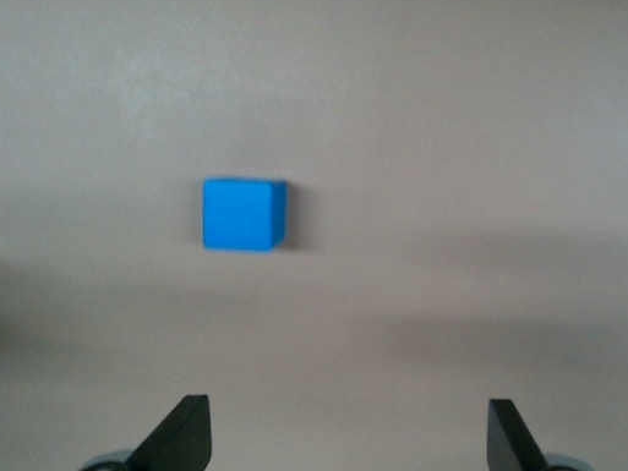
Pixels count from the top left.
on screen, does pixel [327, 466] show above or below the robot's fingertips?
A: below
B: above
A
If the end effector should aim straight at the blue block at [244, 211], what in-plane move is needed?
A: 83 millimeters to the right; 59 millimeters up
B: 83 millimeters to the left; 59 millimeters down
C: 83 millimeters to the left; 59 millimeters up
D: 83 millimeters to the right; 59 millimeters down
C
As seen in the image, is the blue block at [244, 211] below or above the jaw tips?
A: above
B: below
A
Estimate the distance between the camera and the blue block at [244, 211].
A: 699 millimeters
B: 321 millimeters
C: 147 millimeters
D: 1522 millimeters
B
